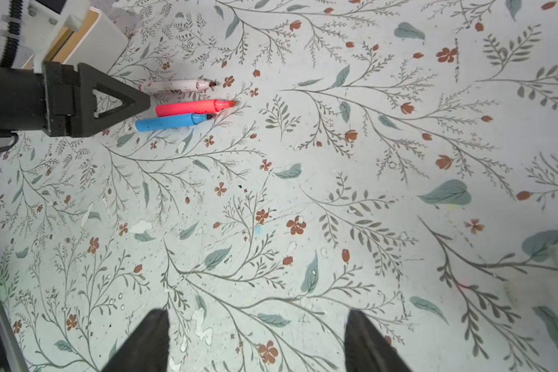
Would you be wrong to say the blue pen at (188, 120) is in neither the centre nor the left of the picture?
yes
Would telling the robot to swing its gripper leftward in the camera frame send it toward it or away from it, with respect to the white pen at (179, 86)?
toward it
If arms enter from the left and right edges of the photo and the nearer arm always does the grasp, should the right arm take the white pen at (179, 86)?
no
